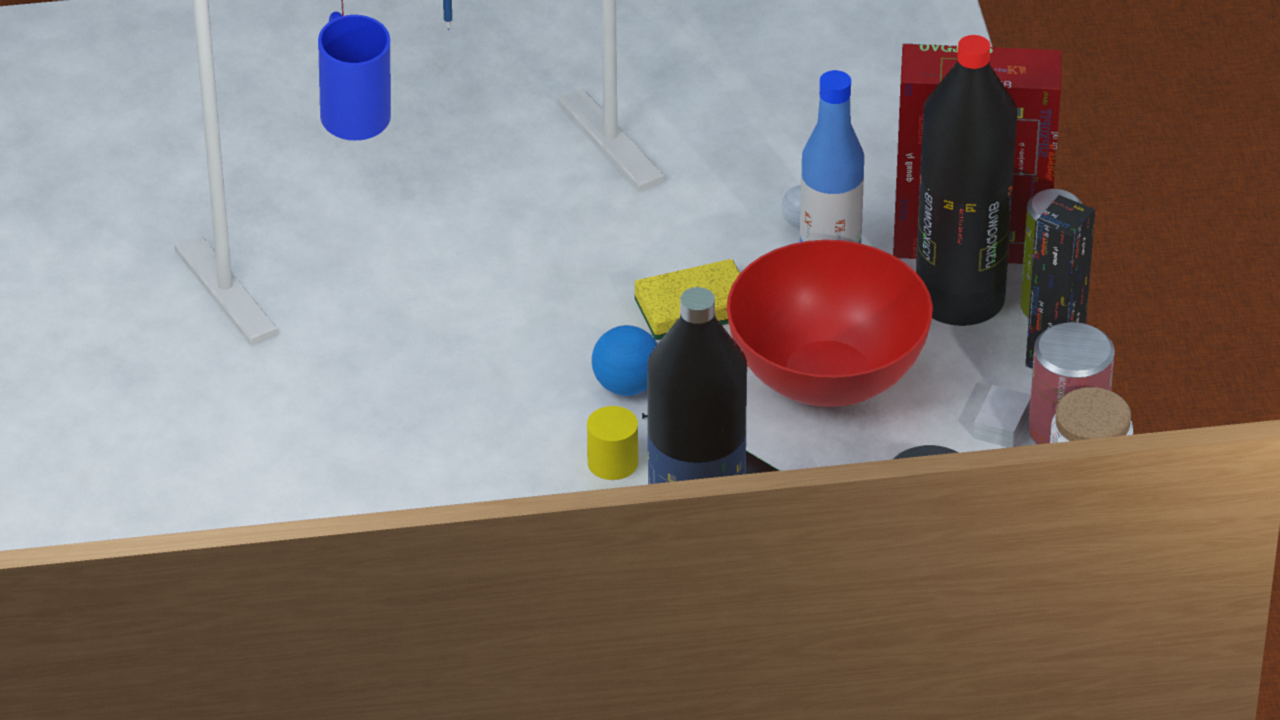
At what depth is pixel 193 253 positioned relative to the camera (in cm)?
455.0

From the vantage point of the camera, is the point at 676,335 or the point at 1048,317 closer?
the point at 676,335

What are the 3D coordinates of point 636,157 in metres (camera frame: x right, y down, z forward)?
(-0.003, -0.202, 4.654)

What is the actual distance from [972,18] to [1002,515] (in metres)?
1.193

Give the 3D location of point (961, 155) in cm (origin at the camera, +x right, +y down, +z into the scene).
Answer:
(29.9, -19.0, 434.2)

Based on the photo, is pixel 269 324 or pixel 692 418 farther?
pixel 269 324

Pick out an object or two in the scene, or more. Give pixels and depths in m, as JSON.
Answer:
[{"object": "box", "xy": [1060, 268], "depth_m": 4.336}, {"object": "block", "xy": [1002, 416], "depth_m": 4.361}]

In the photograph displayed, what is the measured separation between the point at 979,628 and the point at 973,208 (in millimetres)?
665

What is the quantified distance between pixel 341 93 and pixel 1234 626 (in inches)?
40.79

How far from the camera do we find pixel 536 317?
449.7 centimetres

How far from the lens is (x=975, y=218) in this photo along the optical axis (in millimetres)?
4393

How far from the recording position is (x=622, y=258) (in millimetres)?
4560

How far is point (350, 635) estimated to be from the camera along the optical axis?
12.236 feet

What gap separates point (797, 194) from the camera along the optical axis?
456.6 centimetres

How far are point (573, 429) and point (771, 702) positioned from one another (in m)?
0.597

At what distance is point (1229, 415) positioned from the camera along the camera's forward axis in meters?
5.696

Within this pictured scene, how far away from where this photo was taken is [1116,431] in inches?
166.12

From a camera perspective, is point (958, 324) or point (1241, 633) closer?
point (1241, 633)
